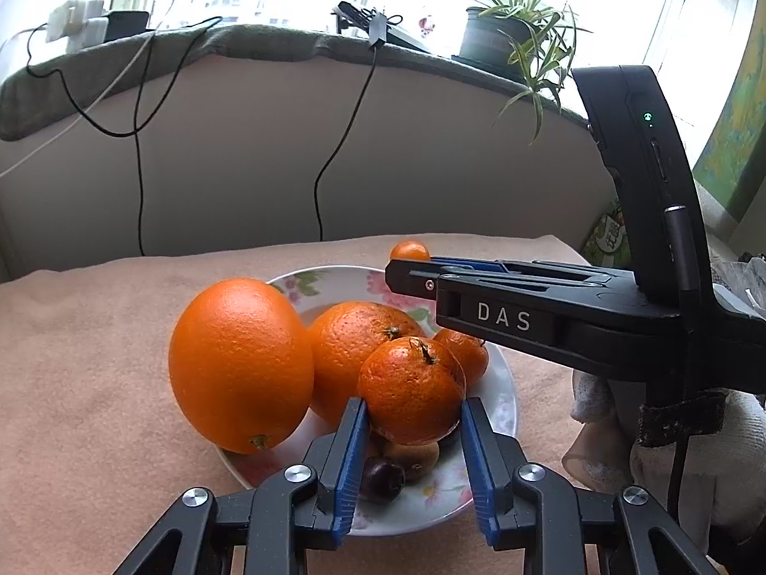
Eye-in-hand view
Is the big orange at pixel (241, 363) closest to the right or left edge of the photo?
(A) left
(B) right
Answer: A
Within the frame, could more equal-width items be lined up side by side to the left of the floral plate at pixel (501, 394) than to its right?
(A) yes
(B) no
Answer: A
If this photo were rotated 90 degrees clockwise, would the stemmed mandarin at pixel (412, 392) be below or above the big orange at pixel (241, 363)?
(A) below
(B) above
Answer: A
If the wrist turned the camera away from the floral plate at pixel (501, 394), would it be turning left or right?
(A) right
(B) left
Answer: B
